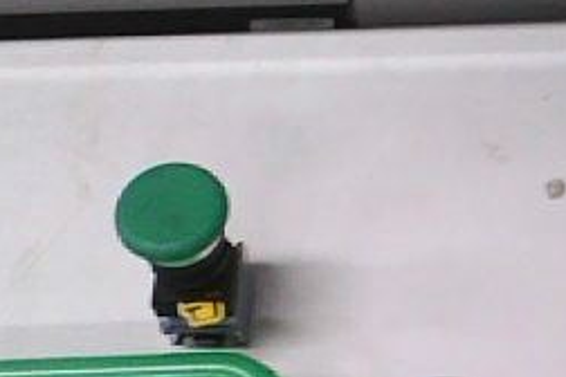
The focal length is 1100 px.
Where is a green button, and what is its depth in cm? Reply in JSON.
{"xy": [171, 214], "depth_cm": 37.1}
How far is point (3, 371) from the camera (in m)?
0.393
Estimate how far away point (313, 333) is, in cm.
42.9
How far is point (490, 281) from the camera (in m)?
0.441
